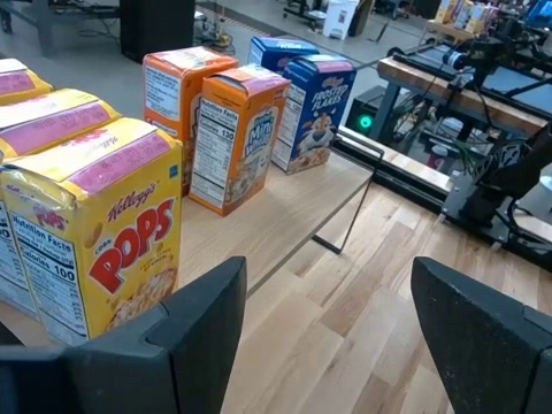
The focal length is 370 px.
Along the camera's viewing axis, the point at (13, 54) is 2.90 metres out.
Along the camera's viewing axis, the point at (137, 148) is 0.19 metres out.
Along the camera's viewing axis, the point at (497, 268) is 0.61 metres out.
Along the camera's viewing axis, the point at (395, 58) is 1.74 metres out.
